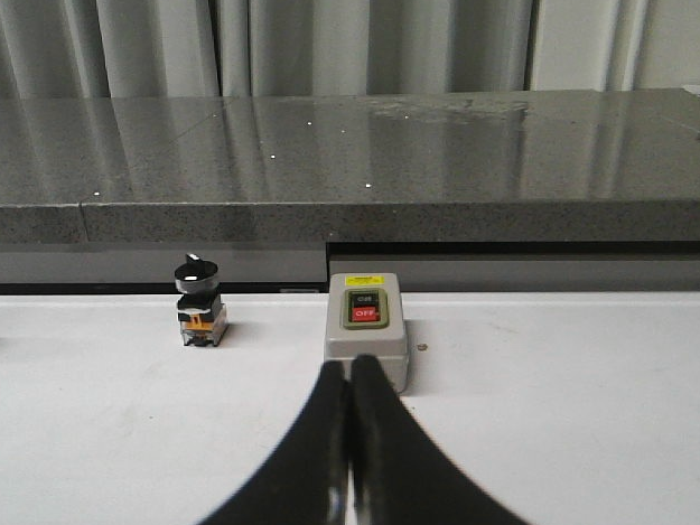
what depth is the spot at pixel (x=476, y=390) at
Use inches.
16.0 in.

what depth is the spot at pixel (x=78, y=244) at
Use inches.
20.5 in.

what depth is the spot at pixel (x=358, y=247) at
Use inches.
20.9 in.

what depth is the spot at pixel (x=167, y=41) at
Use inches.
40.9 in.

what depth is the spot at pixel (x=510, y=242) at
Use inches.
20.6 in.

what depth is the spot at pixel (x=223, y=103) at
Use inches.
39.3 in.

